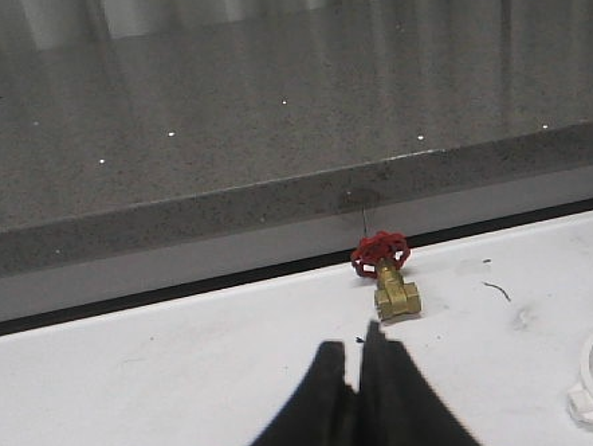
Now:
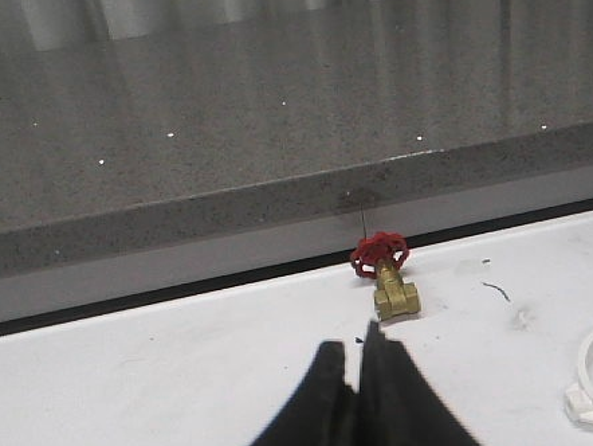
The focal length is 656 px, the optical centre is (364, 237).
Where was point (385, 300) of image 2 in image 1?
[386, 299]
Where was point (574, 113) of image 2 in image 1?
[576, 112]
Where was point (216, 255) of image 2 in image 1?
[217, 255]
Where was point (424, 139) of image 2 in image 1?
[425, 138]
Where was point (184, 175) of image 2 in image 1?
[184, 174]
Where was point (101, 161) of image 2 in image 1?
[101, 161]
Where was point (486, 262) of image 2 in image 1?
[487, 262]
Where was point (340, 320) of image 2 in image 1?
[340, 320]
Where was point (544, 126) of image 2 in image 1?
[545, 126]
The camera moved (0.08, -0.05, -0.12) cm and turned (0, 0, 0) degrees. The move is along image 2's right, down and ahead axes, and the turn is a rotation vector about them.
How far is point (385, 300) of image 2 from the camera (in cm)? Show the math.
In image 1: (386, 299)
Lens distortion: small
Corrected for the turn = (386, 299) rotated by (0, 0, 0) degrees = (386, 299)
Parallax in x = 386 - 385 = 1 px, too small to triangulate
Depth by eye ≈ 52.0 cm
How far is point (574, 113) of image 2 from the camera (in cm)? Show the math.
In image 1: (576, 112)
Lens distortion: small
Corrected for the turn = (576, 112) rotated by (0, 0, 0) degrees = (576, 112)
Parallax in x = 576 - 574 = 2 px, too small to triangulate
Depth by eye ≈ 60.6 cm
